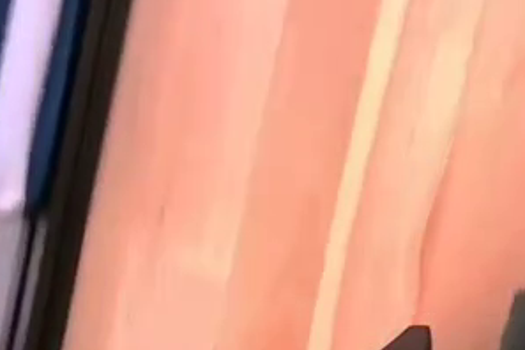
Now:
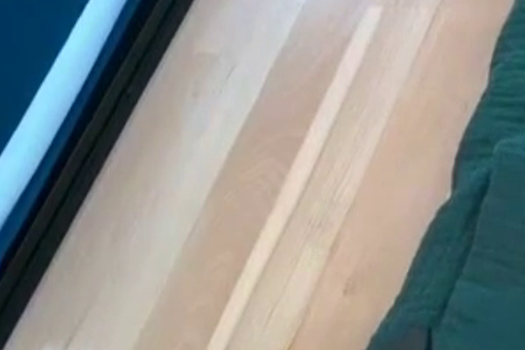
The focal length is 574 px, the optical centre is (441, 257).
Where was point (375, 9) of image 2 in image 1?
out of view
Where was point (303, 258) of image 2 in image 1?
[437, 66]
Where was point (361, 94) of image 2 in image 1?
out of view
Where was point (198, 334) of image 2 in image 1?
[324, 176]
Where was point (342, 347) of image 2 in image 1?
[513, 162]
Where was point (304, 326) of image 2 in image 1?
[459, 145]
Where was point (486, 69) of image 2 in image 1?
out of view
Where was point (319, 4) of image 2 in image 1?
out of view
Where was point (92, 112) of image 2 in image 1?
out of view
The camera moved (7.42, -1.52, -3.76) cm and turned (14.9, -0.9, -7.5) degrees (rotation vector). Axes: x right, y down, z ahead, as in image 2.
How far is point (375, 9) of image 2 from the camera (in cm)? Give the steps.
Same point in image 1: out of view, so can't triangulate
Depth by eye ≈ 32.0 cm
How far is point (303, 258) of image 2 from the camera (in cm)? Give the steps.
Same point in image 1: (437, 66)
Lens distortion: small
Without the rotation = (437, 66) rotated by (-14.9, 0.9, 7.5) degrees = (460, 223)
Parallax in x = 460 − 303 = 157 px
Pixels from centre = 460 − 441 = 19 px
Depth = (focal length × move right − pixels from centre × move ahead) / parallax = (574 × 7.42 − 19 × (-3.76)) / 157 = (4259.08 − (-71.44)) / 157 = 4330.52 / 157 = 27.6 cm
